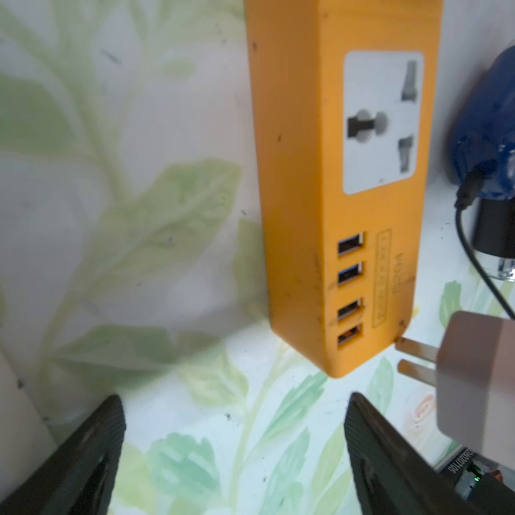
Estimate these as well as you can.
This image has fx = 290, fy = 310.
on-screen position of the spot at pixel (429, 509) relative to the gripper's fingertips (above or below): Below.
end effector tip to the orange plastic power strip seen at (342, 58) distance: 102 mm.
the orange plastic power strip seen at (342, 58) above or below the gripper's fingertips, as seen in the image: Above.
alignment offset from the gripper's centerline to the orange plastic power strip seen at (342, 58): Right: 26 mm and up: 95 mm.
